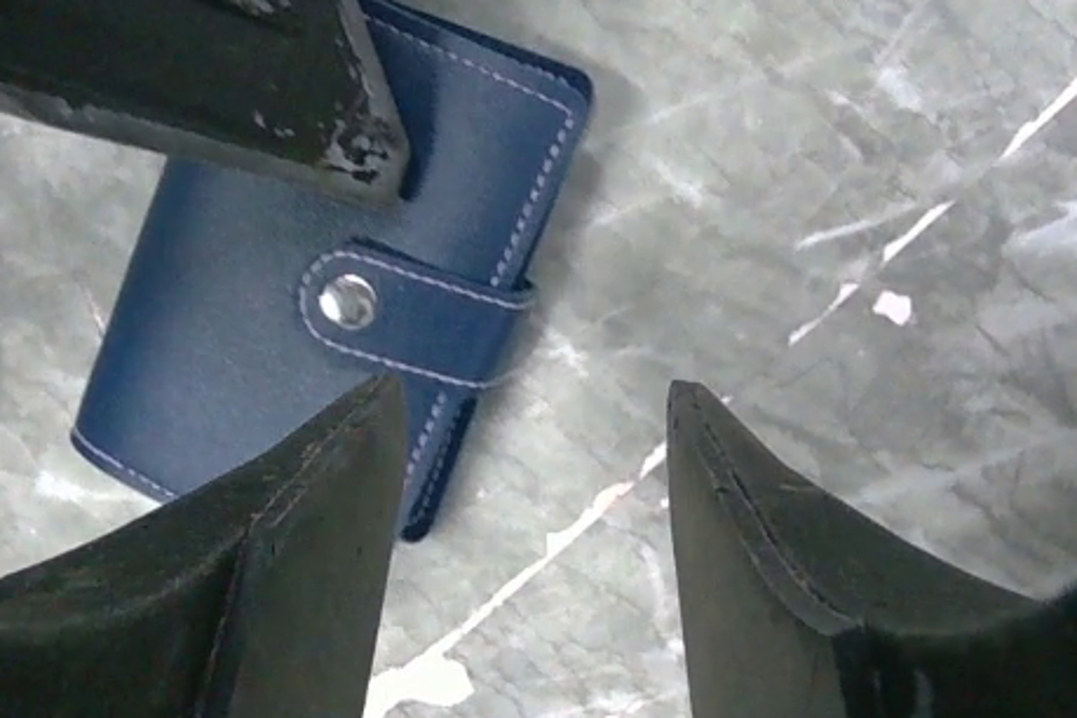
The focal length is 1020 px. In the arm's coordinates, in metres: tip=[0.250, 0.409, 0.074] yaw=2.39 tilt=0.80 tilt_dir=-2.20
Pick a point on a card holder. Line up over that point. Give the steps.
Card holder: pixel (299, 289)
Where the gripper would land: (582, 343)
Gap right in the picture ≈ -0.051 m
Gap up in the picture ≈ 0.012 m
Picture right, in the arm's axes = (cos(yaw), sin(yaw)) = (cos(2.39), sin(2.39)) = (-0.731, 0.683)
Picture up, in the arm's axes = (-sin(yaw), cos(yaw)) = (-0.683, -0.731)
Move = gap right · picture right + gap up · picture up = -0.051 · (-0.731, 0.683) + 0.012 · (-0.683, -0.731) = (0.029, -0.044) m
Goal = tip + move = (0.250, 0.409) + (0.029, -0.044) = (0.279, 0.365) m
Length of the move = √(0.029² + (-0.044)²) = 0.053 m
Lined up already (within 0.02 m)? 0.053 ≥ 0.02, so no
